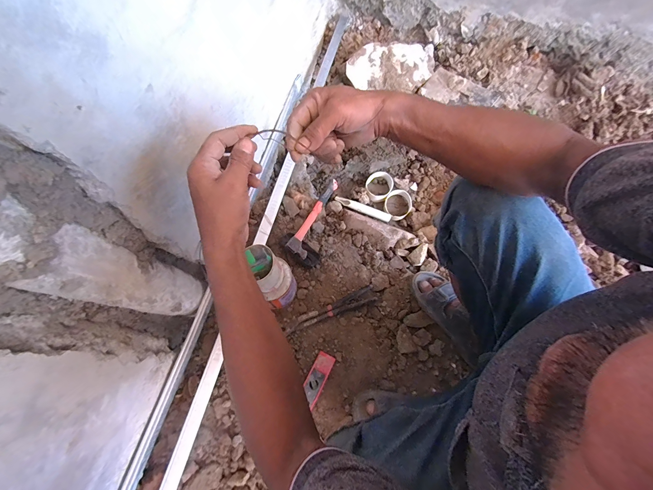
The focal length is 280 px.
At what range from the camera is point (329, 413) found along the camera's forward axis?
0.600 m

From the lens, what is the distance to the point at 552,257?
0.369m

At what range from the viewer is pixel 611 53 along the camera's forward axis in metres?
0.832

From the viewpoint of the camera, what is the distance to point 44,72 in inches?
8.80

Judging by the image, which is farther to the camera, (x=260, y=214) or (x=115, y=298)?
(x=260, y=214)

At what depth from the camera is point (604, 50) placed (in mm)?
832

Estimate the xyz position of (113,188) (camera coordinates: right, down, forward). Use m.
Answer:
(-0.238, -0.063, 0.311)

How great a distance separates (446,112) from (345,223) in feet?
1.560

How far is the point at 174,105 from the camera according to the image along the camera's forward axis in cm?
36.8

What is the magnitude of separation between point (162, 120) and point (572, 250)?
56.2 centimetres

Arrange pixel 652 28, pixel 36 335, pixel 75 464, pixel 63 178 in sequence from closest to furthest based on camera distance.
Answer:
pixel 63 178 → pixel 36 335 → pixel 75 464 → pixel 652 28

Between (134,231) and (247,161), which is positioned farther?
(134,231)

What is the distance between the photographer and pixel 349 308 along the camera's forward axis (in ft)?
2.178

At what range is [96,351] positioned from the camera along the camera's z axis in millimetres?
355

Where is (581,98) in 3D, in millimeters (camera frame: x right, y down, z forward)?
(795, -456, 867)

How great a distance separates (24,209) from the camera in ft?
0.807

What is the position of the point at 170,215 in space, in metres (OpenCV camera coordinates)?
(-0.233, -0.044, 0.416)

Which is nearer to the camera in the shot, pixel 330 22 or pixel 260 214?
pixel 260 214

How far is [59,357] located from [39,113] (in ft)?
0.811

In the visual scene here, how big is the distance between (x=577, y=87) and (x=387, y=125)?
943 mm

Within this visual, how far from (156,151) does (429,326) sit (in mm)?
635

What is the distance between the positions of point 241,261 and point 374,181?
27.63 inches

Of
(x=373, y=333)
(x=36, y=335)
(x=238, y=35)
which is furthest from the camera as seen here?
(x=373, y=333)
